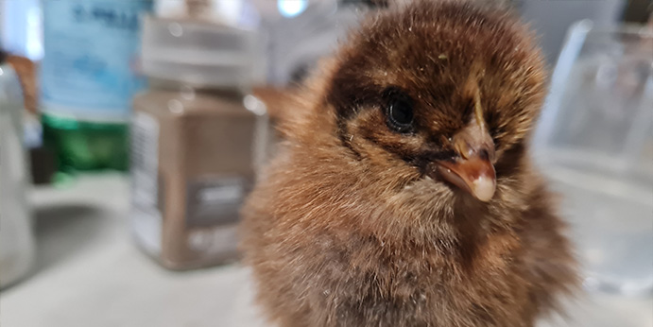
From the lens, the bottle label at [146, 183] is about 231 mm away.
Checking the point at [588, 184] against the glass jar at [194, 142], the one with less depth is the glass jar at [194, 142].
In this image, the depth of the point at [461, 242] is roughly 149 mm.
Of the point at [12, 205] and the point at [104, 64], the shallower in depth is the point at [12, 205].
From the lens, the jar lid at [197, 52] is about 221 mm away.
